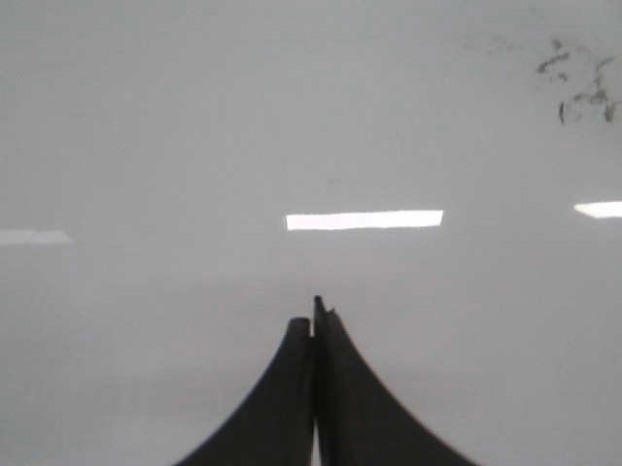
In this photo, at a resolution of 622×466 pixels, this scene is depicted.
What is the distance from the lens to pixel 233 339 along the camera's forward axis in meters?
0.328

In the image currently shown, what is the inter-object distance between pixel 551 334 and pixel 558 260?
0.049 metres

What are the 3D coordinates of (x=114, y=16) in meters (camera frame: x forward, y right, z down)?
(0.347, -0.139, -0.147)

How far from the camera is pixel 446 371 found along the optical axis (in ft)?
1.050

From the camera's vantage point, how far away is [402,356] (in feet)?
1.055

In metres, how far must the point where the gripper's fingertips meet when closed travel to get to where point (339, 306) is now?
0.212

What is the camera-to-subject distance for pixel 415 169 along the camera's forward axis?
1.088 feet

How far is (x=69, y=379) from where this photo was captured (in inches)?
13.03

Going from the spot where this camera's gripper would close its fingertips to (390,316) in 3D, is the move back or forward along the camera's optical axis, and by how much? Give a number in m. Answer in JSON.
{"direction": "forward", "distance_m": 0.208}

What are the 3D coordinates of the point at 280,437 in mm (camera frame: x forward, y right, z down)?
(67, -4, 30)

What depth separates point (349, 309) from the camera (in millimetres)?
326

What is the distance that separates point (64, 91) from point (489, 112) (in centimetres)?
30.1

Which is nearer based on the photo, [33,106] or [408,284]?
[408,284]

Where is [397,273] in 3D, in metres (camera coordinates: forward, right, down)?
(0.326, 0.061, 0.035)

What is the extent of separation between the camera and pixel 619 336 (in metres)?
0.318

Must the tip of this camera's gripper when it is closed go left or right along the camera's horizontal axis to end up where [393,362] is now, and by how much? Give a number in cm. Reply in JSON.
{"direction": "right", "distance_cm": 5.4}

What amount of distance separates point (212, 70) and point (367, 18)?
0.381 feet

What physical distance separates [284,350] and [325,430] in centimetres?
1.7

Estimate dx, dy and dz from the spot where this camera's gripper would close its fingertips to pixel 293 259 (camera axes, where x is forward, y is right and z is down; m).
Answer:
(0.214, -0.013, -0.006)

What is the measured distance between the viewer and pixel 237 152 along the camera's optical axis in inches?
13.29

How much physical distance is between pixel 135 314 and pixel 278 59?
20.4 cm

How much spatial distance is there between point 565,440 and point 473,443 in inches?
2.33

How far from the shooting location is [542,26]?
33.7 cm
